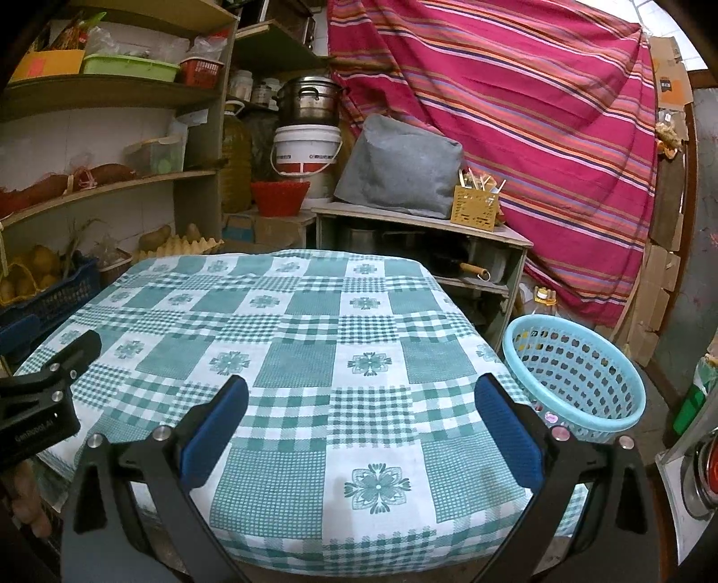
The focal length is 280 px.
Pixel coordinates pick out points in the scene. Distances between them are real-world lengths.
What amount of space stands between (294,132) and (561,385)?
1191mm

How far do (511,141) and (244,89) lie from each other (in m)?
1.22

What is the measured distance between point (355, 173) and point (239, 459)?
3.510 ft

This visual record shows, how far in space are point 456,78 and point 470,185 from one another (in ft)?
1.87

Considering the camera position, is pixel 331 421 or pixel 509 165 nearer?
pixel 331 421

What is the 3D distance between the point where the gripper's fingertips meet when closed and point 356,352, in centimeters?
19.6

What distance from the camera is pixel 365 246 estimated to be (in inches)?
41.32

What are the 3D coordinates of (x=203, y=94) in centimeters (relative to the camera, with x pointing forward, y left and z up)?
(63.4, 52.6, 67.2)

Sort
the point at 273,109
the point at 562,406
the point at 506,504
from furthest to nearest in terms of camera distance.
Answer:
1. the point at 273,109
2. the point at 562,406
3. the point at 506,504

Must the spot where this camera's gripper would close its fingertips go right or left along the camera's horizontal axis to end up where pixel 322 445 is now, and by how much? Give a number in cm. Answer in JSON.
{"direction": "left", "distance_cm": 3.1}

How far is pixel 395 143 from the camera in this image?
0.88 meters

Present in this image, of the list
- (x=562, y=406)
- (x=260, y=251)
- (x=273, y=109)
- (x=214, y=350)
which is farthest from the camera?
(x=273, y=109)

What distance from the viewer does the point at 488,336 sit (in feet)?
3.42

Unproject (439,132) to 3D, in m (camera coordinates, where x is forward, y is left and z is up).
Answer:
(1.032, -0.349, 0.716)

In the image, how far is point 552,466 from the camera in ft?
0.17

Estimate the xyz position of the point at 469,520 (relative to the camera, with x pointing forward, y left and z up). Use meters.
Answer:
(0.137, -0.078, -0.162)

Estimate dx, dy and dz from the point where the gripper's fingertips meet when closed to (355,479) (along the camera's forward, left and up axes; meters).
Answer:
(0.043, 0.004, -0.100)

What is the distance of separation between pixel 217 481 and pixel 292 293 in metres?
0.34

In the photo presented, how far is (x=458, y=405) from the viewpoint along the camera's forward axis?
24.3 cm

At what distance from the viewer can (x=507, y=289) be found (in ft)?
2.92

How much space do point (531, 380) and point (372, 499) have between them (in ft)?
0.66

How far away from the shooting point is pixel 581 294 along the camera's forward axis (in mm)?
1114

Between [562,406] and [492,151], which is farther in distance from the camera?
[492,151]

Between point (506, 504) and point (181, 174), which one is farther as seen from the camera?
point (181, 174)

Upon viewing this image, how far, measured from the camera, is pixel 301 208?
1060 millimetres

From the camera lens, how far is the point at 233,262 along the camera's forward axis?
0.55 m

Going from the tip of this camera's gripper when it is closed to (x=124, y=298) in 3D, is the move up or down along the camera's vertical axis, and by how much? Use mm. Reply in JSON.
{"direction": "up", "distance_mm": 28}
